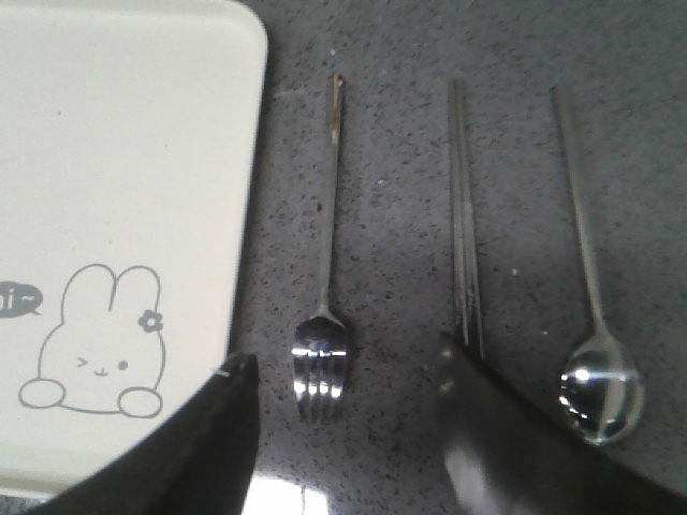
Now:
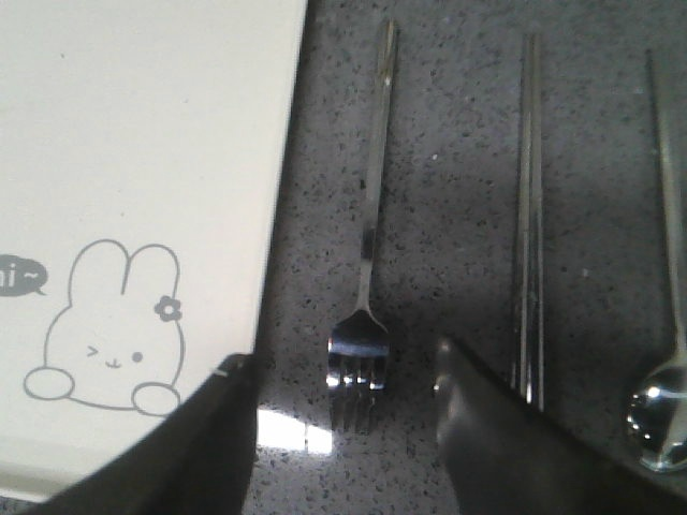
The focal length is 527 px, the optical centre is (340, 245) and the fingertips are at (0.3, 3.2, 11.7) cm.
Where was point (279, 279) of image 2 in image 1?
[249, 291]
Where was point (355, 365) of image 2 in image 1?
[319, 361]
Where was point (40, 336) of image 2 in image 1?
[35, 351]
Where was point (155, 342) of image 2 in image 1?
[139, 351]
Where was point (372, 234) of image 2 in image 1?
[329, 247]
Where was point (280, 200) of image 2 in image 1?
[248, 223]
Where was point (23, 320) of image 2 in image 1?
[19, 337]
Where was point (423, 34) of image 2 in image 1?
[365, 84]
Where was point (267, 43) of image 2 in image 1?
[235, 96]
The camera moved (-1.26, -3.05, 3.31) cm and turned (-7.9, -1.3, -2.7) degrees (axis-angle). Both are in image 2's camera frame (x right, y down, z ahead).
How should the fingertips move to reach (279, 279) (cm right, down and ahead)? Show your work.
Same point in image 1: (249, 291)
Lens distortion: small
Without the rotation = (249, 291) rotated by (7.9, 1.3, 2.7) degrees = (261, 214)
Parallax in y = 214 − 279 = -65 px
Pixels from centre = 214 − 245 = -31 px
Depth = (focal length × move down − pixels from centre × move ahead) ÷ parallax = (527 × (-3.05) − (-31) × 3.31) ÷ (-65) = (-1607.35 − (-102.61)) ÷ (-65) = -1504.74 ÷ (-65) = 23.1 cm
Right of the camera = (x − centre x) × depth ÷ focal length = (279 − 340) × 23.1 ÷ 527 = -2.7 cm
Down from the camera = (y − centre y) × depth ÷ focal length = (279 − 245) × 23.1 ÷ 527 = 1.5 cm
Offset = (right, down, depth) − fingertips = (-2.7, 1.5, 23.1) − (0.3, 3.2, 11.7) = (-3.0, -1.7, 11.4) cm
Between the fingers? no
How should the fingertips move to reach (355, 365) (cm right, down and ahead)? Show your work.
Same point in image 1: (319, 361)
Lens distortion: small
Without the rotation = (319, 361) rotated by (7.9, 1.3, 2.7) degrees = (328, 286)
Parallax in y = 286 − 365 = -79 px
Pixels from centre = 286 − 245 = 41 px
Depth = (focal length × move down − pixels from centre × move ahead) ÷ parallax = (527 × (-3.05) − 41 × 3.31) ÷ (-79) = (-1607.35 − 135.71) ÷ (-79) = -1743.06 ÷ (-79) = 22.1 cm
Right of the camera = (x − centre x) × depth ÷ focal length = (355 − 340) × 22.1 ÷ 527 = 0.6 cm
Down from the camera = (y − centre y) × depth ÷ focal length = (365 − 245) × 22.1 ÷ 527 = 5.0 cm
Offset = (right, down, depth) − fingertips = (0.6, 5.0, 22.1) − (0.3, 3.2, 11.7) = (0.3, 1.8, 10.4) cm
Between the fingers? no
